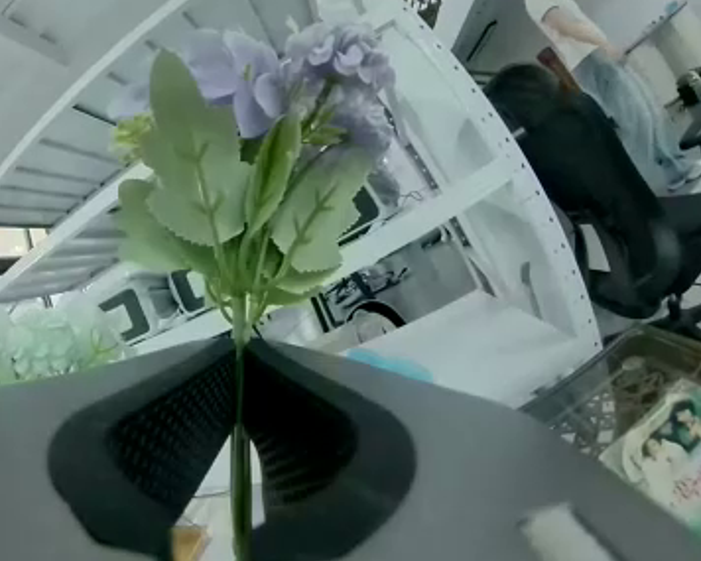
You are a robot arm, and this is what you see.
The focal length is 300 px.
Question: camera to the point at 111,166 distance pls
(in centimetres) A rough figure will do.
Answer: 105 centimetres

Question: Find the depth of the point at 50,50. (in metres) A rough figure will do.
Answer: 0.77 metres

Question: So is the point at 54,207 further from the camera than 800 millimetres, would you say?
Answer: Yes

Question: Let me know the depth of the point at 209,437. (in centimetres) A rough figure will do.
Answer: 10 centimetres

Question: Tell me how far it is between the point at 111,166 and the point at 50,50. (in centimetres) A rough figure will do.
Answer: 97 centimetres

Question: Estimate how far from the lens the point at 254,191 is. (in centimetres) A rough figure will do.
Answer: 10 centimetres

